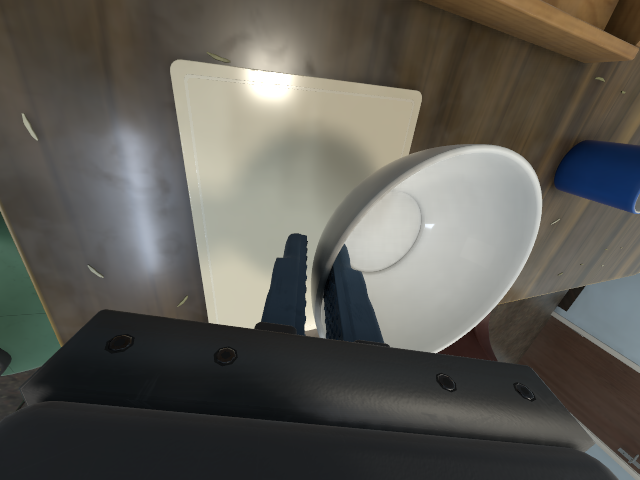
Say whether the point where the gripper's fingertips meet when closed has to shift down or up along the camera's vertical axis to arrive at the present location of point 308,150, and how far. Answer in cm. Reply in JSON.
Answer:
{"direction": "up", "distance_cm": 8.8}

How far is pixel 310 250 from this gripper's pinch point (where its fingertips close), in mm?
138

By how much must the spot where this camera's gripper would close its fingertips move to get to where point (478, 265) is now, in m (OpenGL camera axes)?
(0.123, -0.012, -0.045)

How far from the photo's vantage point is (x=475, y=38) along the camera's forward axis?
9.78 inches

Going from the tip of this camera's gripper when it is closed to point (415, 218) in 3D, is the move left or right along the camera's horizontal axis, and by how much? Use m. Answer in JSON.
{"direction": "right", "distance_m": 0.078}

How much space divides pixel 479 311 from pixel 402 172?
0.14 meters

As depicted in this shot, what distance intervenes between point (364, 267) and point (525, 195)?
0.369 feet

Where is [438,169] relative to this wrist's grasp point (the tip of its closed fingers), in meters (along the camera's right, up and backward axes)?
(0.076, 0.050, -0.009)

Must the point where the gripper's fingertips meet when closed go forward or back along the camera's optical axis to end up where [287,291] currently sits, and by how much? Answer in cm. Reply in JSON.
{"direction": "back", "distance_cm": 5.5}

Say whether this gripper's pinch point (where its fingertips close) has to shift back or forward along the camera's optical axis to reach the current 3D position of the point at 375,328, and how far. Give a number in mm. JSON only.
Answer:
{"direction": "back", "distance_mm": 62}

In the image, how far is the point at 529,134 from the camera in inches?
13.19

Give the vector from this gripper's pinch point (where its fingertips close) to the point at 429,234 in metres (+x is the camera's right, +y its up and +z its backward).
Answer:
(0.090, 0.011, -0.056)

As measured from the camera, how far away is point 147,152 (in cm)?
19.9

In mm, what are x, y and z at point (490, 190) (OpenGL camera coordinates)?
(108, 31, -165)

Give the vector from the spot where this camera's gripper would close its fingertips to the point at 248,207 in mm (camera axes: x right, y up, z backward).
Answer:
(-63, 37, -89)

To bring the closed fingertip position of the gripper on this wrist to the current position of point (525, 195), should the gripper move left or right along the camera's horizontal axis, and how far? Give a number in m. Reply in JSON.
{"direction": "right", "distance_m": 0.122}

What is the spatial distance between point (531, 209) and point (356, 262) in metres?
0.11

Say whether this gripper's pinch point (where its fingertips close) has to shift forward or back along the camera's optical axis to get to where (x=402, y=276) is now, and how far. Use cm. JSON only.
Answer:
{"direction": "forward", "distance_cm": 6.5}

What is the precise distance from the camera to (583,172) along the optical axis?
35.7cm

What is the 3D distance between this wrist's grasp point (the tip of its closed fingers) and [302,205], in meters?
0.12
